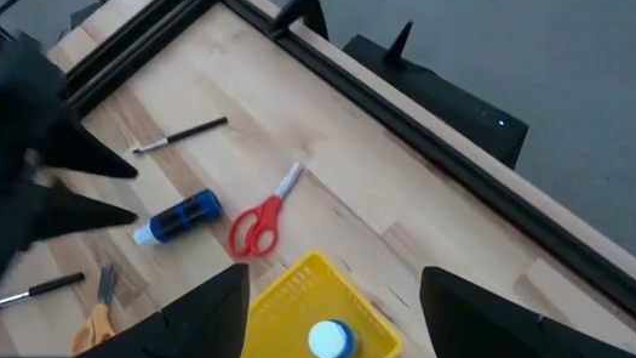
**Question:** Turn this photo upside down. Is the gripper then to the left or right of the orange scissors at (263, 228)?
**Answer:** left

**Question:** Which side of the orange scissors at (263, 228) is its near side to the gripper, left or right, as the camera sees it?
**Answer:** right

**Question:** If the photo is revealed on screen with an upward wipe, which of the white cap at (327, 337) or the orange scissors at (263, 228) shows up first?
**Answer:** the white cap

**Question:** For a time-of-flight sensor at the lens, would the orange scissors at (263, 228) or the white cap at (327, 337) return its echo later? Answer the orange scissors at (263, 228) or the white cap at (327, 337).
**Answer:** the orange scissors

